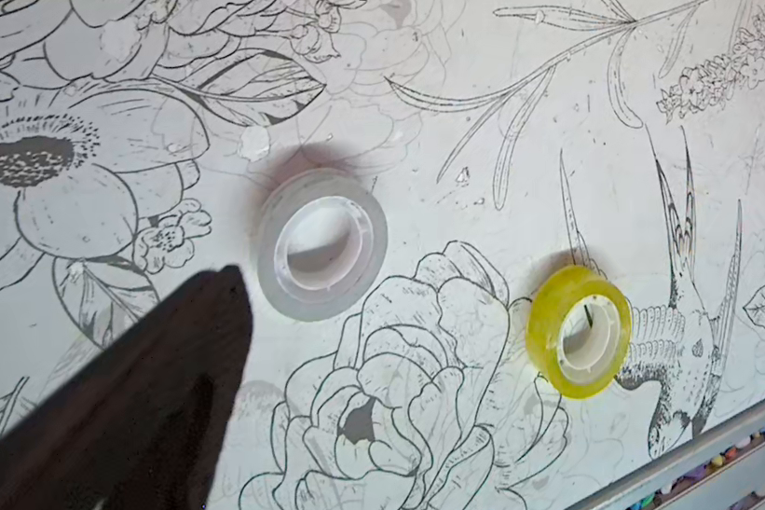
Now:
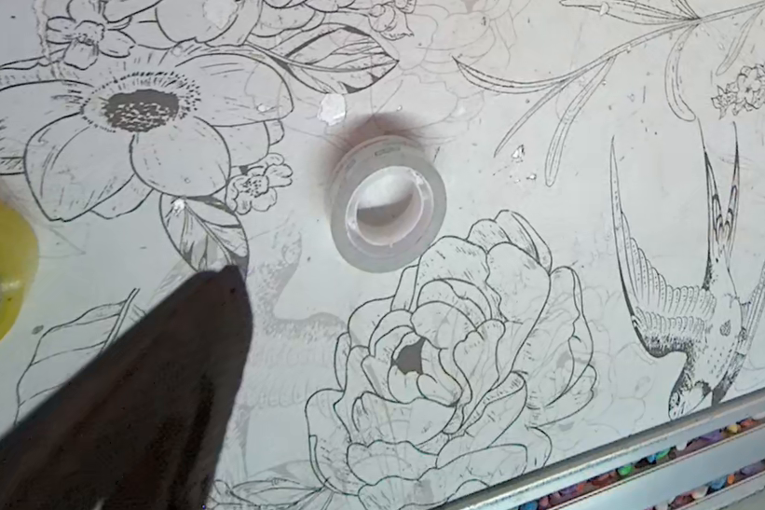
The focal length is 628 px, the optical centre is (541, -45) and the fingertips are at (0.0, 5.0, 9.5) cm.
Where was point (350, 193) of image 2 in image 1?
[278, 232]
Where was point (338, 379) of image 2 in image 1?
[277, 459]
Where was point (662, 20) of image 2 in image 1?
[599, 26]
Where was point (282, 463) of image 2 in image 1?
out of view
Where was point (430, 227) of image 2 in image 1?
[372, 264]
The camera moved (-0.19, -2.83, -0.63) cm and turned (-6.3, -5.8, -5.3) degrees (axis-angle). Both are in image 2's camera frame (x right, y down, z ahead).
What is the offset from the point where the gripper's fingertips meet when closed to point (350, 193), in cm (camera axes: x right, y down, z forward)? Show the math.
Same point in image 1: (278, 232)
Lens distortion: small
Corrected for the turn = (278, 232) rotated by (6.3, 5.8, 5.3) degrees = (339, 124)
Parallax in y = 124 − 193 = -69 px
Pixels from centre = 124 − (-45) = 169 px
Depth = (focal length × move down − pixels from centre × move ahead) / parallax = (628 × (-2.83) − 169 × (-0.63)) / (-69) = (-1777.24 − (-106.47)) / (-69) = -1670.77 / (-69) = 24.2 cm
Right of the camera ≈ -7.4 cm
Down from the camera ≈ 8.6 cm
Offset = (right, down, depth) − fingertips = (-7.4, 8.6, 24.2) − (0.0, 5.0, 9.5) = (-7.4, 3.6, 14.7) cm
If I closed now, would that point be between the fingertips? no
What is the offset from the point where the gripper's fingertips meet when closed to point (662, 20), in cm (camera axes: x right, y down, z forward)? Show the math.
Same point in image 1: (599, 26)
Lens distortion: small
Corrected for the turn = (599, 26) rotated by (6.3, 5.8, 5.3) degrees = (660, -35)
Parallax in y = -35 − 20 = -55 px
Pixels from centre = -35 − (-45) = 10 px
Depth = (focal length × move down − pixels from centre × move ahead) / parallax = (628 × (-2.83) − 10 × (-0.63)) / (-55) = (-1777.24 − (-6.3)) / (-55) = -1770.94 / (-55) = 32.2 cm
Right of the camera ≈ 6.2 cm
Down from the camera ≈ 3.1 cm
Offset = (right, down, depth) − fingertips = (6.2, 3.1, 32.2) − (0.0, 5.0, 9.5) = (6.2, -1.9, 22.7) cm
If I closed now, would that point be between the fingertips? no
